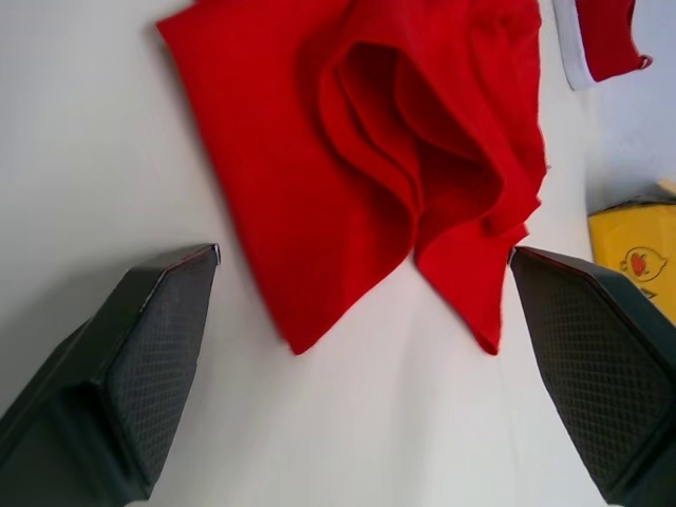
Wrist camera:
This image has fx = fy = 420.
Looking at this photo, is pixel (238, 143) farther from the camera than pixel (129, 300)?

Yes

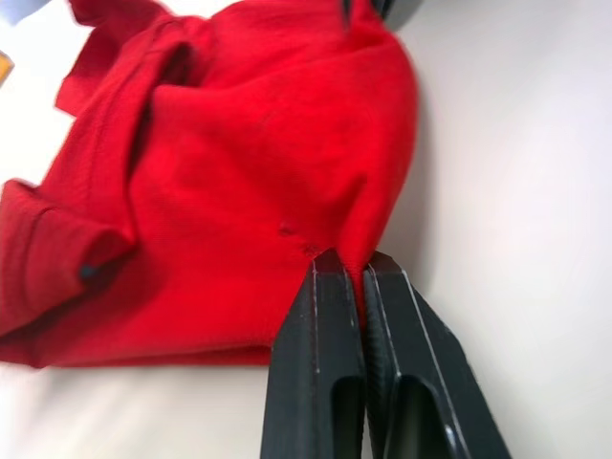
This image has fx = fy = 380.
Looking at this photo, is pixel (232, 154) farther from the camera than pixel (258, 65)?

No

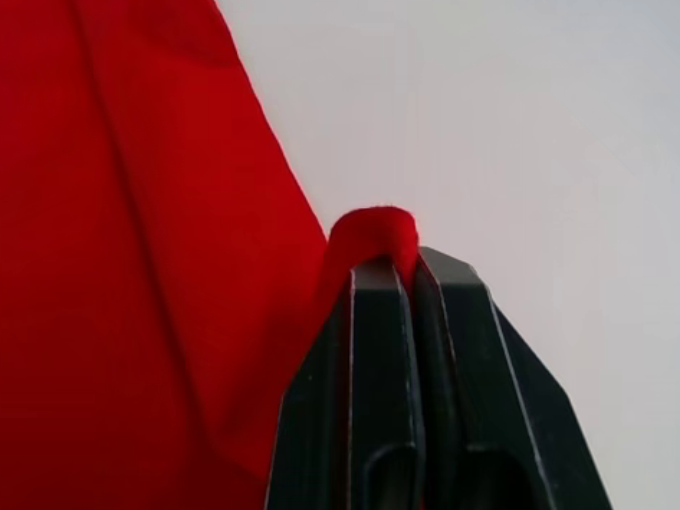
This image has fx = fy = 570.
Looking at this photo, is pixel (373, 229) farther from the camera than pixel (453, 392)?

Yes

